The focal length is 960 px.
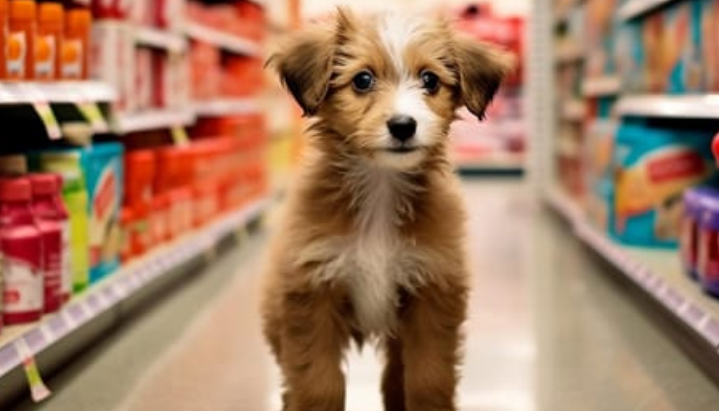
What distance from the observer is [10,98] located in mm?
2509

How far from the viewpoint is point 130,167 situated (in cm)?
383

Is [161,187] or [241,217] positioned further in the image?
[241,217]

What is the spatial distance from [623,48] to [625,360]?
2.05 m

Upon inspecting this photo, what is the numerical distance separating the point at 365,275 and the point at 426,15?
1.97ft

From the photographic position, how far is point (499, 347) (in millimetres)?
3263

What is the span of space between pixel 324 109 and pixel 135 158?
188cm

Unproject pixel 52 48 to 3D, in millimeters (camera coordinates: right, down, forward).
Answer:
(-931, -475, 2947)

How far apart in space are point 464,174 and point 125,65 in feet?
24.8

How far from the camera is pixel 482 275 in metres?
4.62

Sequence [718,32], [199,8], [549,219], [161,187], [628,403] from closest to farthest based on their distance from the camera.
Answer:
[628,403] < [718,32] < [161,187] < [199,8] < [549,219]

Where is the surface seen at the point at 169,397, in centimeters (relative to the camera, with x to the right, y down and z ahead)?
(-53, 54, 275)

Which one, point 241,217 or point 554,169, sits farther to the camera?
point 554,169

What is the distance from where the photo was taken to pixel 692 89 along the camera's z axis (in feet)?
11.8

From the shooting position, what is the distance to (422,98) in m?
2.01

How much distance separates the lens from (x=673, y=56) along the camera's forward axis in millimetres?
3816

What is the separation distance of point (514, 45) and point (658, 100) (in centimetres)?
683

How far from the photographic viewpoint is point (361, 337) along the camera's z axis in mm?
2247

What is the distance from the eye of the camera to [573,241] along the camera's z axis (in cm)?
571

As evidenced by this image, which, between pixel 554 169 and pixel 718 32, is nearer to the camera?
pixel 718 32

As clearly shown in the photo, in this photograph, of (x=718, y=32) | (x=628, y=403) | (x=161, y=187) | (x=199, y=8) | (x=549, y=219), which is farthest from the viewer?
(x=549, y=219)

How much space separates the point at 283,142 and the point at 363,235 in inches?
239

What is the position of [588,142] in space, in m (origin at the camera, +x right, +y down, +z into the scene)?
(1.27, -0.35, 5.30)
